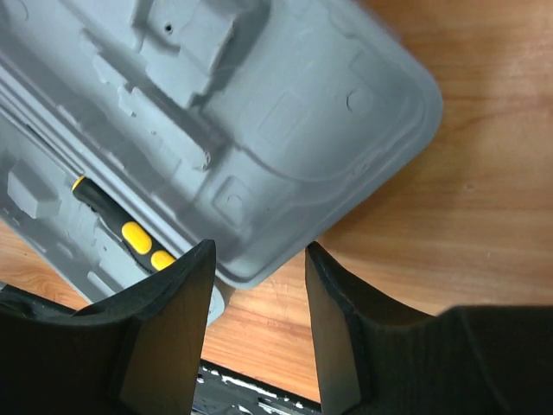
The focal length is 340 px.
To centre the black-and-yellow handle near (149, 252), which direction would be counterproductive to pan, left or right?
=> Right
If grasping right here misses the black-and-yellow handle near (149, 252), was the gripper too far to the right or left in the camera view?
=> Right
